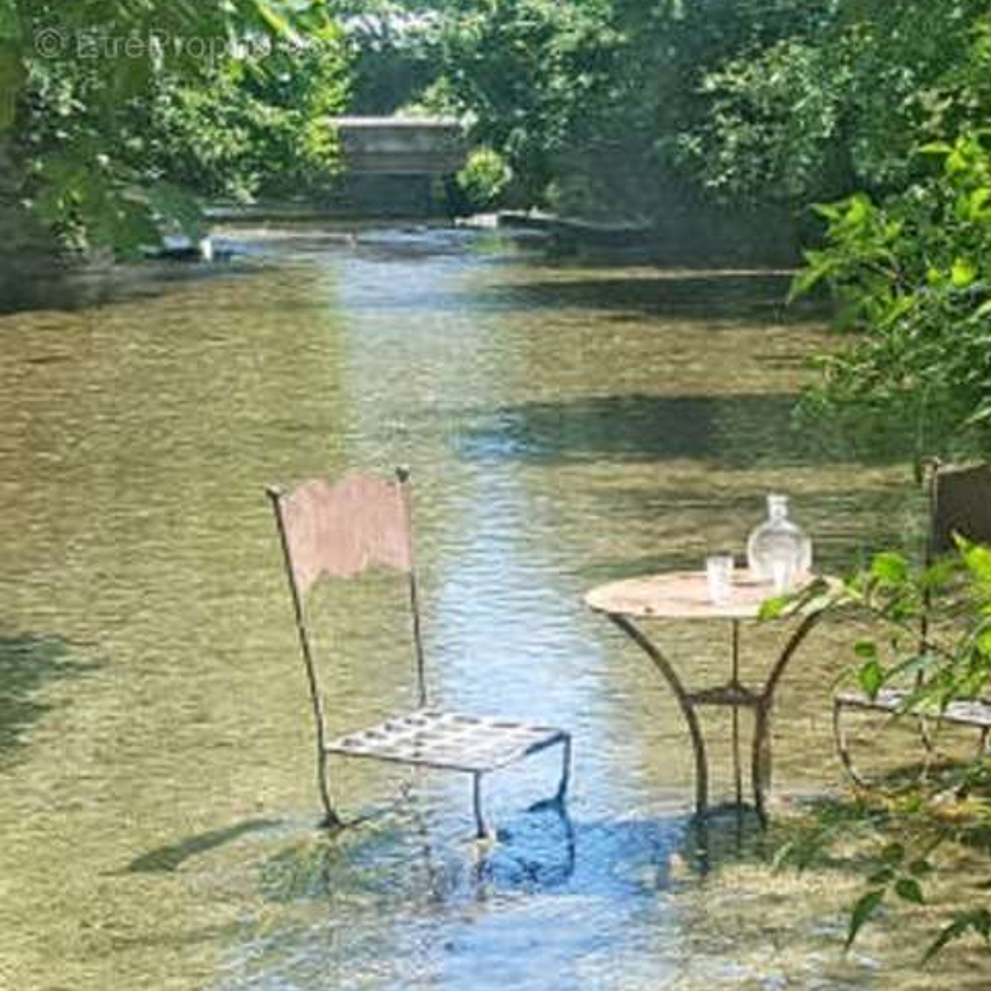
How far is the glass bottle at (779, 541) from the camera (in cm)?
794.1
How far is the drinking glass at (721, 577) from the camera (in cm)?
775.0
